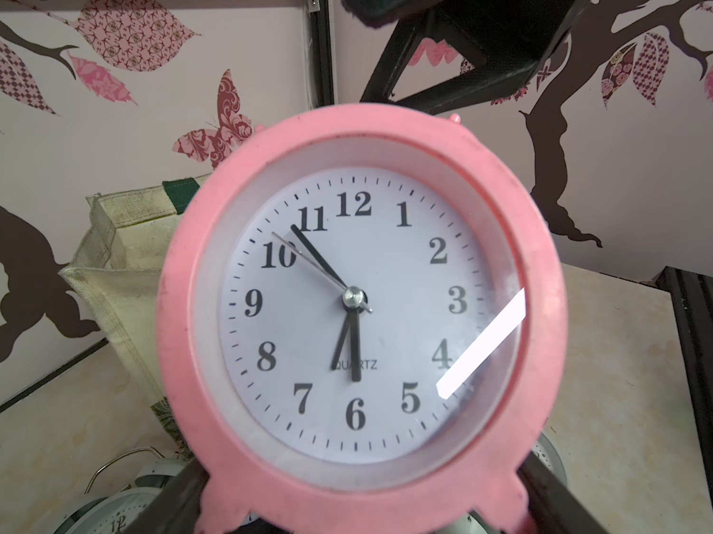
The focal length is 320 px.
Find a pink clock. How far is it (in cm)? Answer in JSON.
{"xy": [361, 303], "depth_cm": 8.5}
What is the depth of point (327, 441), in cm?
7.8
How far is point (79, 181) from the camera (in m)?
0.44
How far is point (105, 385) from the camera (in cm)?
41.9
